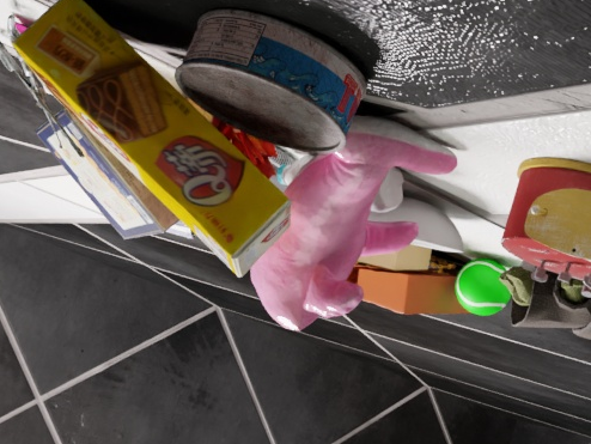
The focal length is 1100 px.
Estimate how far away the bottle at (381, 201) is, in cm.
103.3
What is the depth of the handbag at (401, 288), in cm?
132.3
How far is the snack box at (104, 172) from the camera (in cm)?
104.8
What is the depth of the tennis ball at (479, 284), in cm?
125.7
